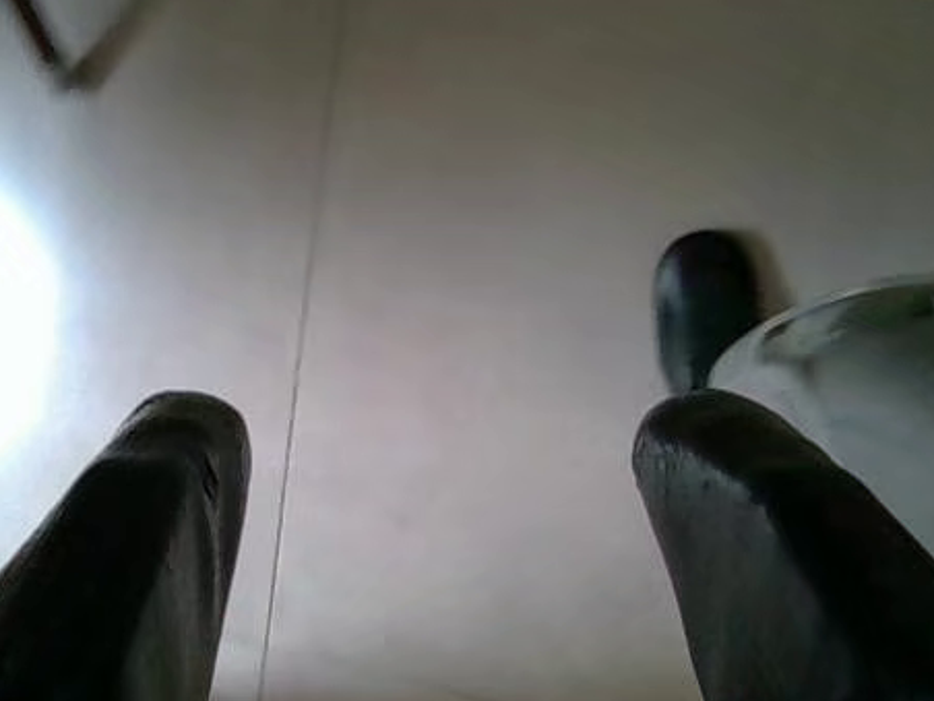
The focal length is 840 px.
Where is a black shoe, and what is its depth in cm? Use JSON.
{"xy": [707, 294], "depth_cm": 58.5}
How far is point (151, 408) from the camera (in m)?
0.10
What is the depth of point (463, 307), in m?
0.67
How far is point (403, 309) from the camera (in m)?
0.68
